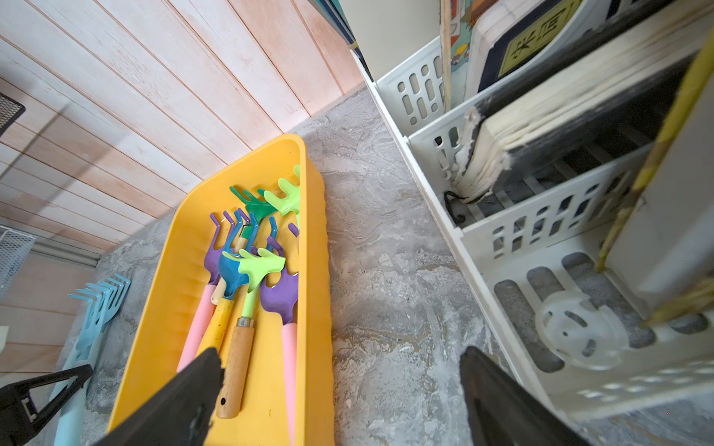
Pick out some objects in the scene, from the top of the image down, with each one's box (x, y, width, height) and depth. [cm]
book: [453, 0, 261, 202]; 9.8 cm
book: [440, 0, 57, 112]; 13.5 cm
book: [464, 0, 168, 98]; 13.9 cm
white plastic basket: [362, 39, 352, 382]; 15.4 cm
yellow plastic tray: [108, 135, 226, 311]; 35.1 cm

